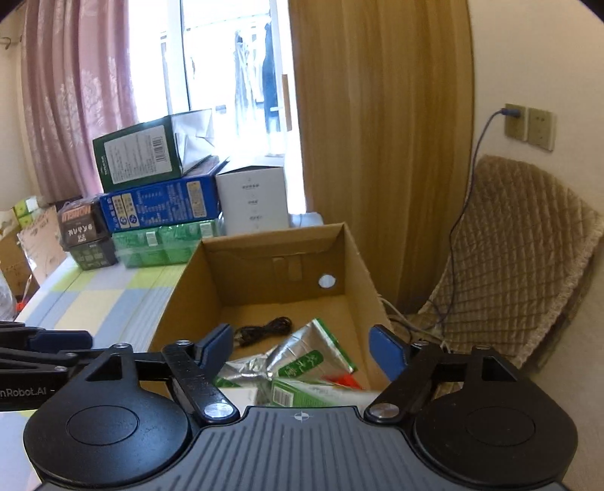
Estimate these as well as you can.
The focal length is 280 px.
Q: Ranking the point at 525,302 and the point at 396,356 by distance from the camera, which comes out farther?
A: point at 525,302
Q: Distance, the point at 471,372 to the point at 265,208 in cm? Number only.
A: 51.0
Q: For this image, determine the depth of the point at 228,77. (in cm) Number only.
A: 159.7
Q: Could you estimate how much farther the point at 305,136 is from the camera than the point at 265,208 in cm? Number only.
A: 9.4
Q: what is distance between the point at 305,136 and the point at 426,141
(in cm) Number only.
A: 32.5
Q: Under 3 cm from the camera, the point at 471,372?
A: No
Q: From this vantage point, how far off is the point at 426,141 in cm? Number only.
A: 65.7
